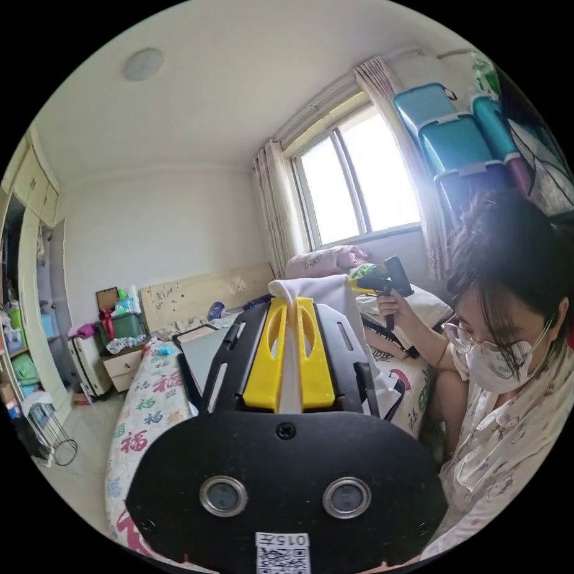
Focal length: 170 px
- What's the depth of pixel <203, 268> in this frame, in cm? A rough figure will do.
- 449cm
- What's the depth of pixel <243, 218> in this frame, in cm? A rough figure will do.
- 527cm
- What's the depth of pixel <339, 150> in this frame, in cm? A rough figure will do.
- 333cm
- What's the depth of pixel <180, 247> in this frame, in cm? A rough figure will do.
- 413cm
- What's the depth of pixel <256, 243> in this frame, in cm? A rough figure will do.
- 552cm
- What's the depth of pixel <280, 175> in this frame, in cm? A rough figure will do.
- 427cm
